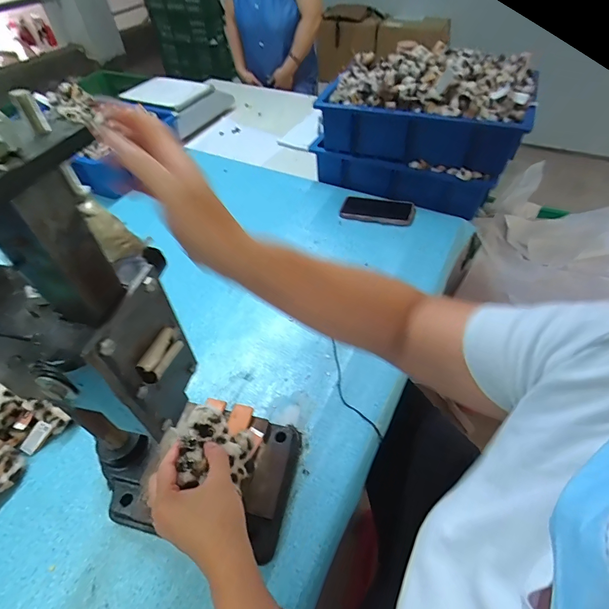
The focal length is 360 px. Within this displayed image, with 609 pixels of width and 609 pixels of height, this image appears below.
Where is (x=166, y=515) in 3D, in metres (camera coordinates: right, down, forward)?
(-0.131, 0.200, 0.344)

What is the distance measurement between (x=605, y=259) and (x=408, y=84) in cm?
61.8

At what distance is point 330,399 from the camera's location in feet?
1.818

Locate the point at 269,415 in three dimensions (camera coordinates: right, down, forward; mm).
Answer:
(-52, 167, 547)

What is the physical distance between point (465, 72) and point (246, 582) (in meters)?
0.899

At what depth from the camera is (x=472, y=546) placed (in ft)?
0.881

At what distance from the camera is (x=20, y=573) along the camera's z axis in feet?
1.397

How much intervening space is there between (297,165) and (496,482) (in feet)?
3.416

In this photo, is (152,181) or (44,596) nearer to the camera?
(152,181)

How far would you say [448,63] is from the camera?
0.716 m

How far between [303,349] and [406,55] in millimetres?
690

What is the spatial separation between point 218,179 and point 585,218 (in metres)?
1.006

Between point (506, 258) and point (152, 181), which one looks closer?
point (152, 181)

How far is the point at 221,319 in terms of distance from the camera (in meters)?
0.674

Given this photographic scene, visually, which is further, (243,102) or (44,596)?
(243,102)

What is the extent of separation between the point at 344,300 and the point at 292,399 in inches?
9.63

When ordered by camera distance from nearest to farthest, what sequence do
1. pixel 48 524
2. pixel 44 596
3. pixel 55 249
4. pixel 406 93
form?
pixel 55 249 → pixel 44 596 → pixel 48 524 → pixel 406 93

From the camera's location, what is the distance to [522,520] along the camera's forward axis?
24.8cm

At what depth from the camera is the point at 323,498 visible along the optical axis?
0.467 meters

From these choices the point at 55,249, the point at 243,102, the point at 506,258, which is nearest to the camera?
the point at 55,249

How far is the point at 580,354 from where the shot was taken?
24.8 cm

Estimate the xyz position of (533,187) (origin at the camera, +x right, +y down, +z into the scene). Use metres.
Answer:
(0.617, -0.315, 0.973)

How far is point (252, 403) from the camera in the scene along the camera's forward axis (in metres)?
0.561
